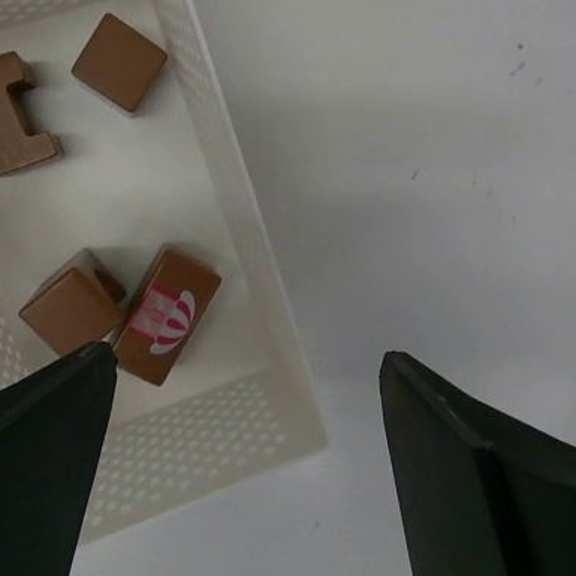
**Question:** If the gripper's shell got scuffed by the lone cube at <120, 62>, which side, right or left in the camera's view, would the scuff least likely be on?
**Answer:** right

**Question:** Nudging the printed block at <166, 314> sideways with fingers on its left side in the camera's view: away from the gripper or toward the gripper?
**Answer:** toward the gripper

